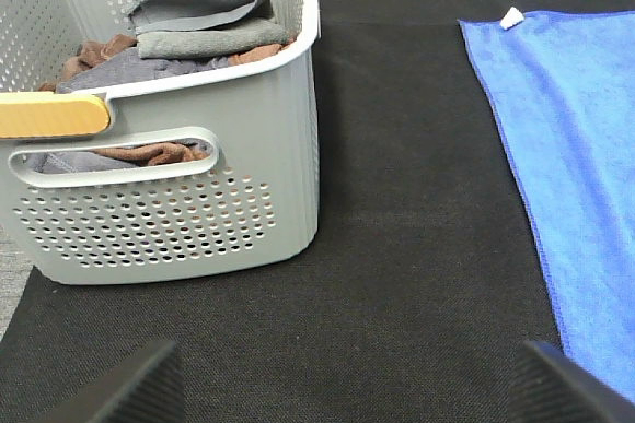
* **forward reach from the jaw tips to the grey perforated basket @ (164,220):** 10 in.
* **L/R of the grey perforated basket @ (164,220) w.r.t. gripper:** Left.
